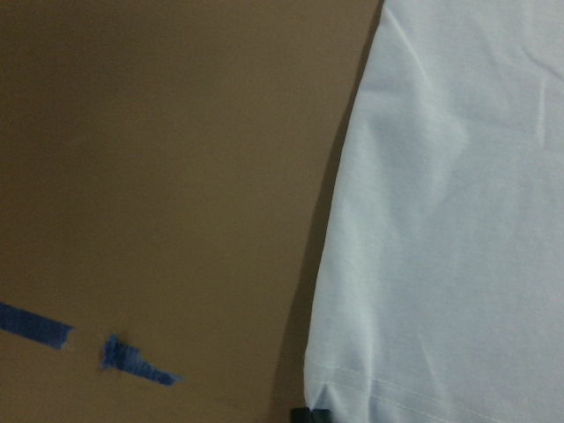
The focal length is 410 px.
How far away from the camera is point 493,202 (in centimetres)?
18.0

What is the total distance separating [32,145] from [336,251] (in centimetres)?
13.5

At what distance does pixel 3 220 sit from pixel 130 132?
63 mm

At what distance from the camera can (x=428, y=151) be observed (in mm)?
180

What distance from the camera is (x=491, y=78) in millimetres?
184

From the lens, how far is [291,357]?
16.8 cm

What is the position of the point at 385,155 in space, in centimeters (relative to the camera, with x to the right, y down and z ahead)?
(4.5, -2.5, 17.9)

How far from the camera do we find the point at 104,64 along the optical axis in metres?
0.176

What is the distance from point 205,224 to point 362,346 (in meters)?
0.083

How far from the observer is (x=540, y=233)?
0.590 ft

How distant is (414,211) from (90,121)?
0.144 meters

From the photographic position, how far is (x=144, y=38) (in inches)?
7.03

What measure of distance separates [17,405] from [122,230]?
80mm

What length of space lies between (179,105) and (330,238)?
86 millimetres

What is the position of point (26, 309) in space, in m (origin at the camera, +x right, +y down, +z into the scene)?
(-0.103, 0.039, 0.165)

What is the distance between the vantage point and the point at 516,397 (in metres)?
0.173

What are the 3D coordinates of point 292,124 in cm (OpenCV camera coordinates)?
(0.4, -3.9, 17.8)

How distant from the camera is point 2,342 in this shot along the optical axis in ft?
0.536
